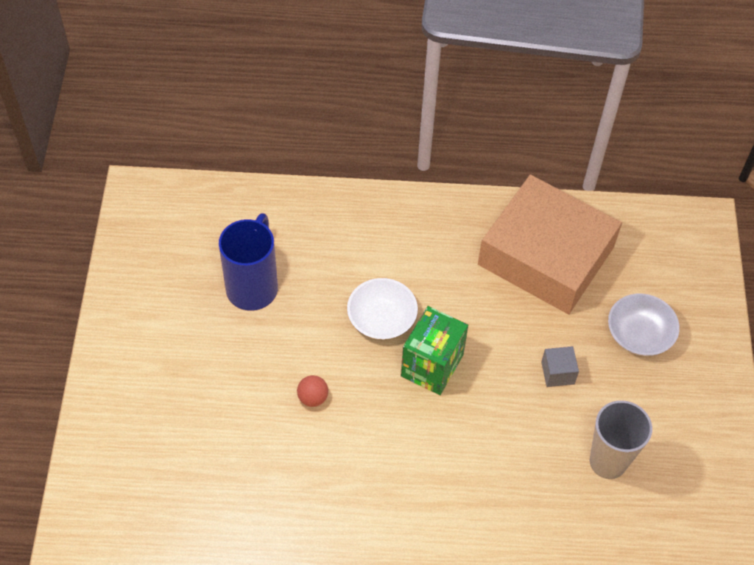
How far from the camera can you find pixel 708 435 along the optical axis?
5.242 feet

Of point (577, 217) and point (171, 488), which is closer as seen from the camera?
point (171, 488)

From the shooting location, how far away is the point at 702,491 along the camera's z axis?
1.56m

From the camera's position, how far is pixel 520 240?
1.67 m

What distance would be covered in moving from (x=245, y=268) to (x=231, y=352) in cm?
12.5

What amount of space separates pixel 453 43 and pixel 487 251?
0.95 m

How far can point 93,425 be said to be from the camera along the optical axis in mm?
1587

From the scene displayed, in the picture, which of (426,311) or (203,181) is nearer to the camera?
(426,311)

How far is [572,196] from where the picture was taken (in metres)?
1.71

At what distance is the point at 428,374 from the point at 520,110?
1540 mm

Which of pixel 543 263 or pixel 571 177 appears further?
pixel 571 177

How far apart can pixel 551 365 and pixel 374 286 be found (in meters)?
0.26

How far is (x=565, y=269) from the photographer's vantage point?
1.65 m

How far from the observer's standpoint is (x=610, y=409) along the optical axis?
4.956 feet

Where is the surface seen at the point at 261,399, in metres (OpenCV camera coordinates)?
(-0.147, 0.149, 1.610)

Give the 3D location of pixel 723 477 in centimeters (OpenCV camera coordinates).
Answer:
(42.8, 24.1, 156.8)

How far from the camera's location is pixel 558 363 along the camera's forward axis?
160.5 cm

